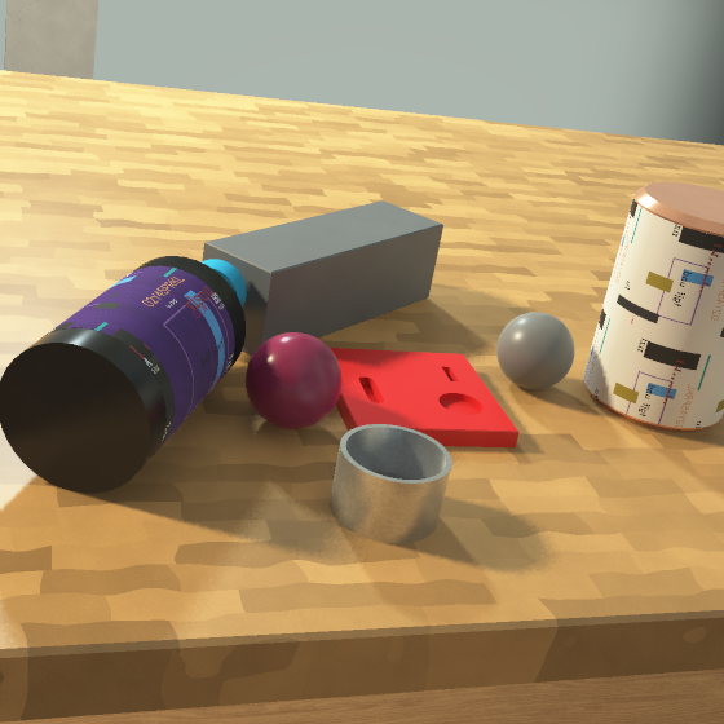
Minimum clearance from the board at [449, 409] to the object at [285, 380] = 9 mm
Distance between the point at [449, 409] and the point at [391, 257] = 121 mm
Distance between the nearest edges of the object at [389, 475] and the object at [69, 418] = 62 mm
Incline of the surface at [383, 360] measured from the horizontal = 0°
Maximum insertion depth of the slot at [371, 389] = 6 mm
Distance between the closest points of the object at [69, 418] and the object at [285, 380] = 7 mm
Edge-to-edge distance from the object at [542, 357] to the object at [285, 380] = 104 mm
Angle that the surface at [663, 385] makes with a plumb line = 0°
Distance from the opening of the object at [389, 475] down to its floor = 21 mm
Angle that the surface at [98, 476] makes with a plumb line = 0°
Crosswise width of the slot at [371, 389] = 8 mm
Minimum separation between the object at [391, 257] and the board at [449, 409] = 18 mm
